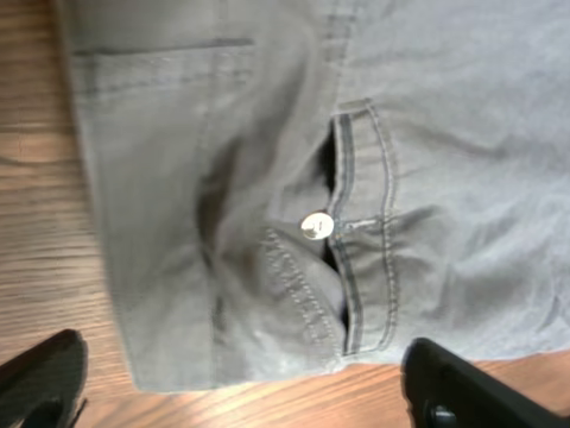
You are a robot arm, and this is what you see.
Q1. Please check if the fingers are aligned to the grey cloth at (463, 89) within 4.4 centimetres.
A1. nope

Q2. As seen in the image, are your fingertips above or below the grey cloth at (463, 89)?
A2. below

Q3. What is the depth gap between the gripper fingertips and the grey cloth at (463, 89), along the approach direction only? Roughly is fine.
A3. ~11 centimetres

